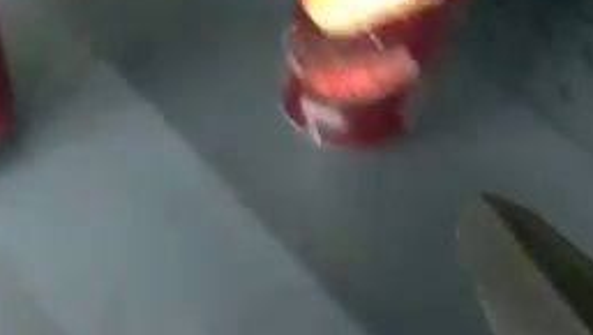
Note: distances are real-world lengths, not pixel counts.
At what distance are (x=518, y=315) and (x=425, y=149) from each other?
286mm

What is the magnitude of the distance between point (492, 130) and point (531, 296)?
30.6 cm

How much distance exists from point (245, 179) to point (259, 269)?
0.163 feet

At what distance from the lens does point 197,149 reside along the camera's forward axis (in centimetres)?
38.0

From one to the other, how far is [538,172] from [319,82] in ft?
0.387

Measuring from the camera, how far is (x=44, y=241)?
0.343 meters

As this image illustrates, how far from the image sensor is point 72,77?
0.399m

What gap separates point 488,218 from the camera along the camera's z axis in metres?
0.121

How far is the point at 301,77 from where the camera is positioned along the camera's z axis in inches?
14.33

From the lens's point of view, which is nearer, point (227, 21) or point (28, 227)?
point (28, 227)

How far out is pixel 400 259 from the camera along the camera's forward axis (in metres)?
0.358

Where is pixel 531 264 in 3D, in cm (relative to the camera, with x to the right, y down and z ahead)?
(3.0, 1.3, 10.9)

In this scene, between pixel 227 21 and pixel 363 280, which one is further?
pixel 227 21

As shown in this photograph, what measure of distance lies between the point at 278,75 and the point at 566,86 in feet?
0.449

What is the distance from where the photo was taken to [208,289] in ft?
1.107

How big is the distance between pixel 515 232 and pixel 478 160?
0.938ft

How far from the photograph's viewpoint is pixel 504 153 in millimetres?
400

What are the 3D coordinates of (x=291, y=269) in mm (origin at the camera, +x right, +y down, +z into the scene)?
(-3, 46, 348)

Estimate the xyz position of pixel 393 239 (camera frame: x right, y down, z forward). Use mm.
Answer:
(42, 33, 363)

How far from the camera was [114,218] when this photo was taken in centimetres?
35.3
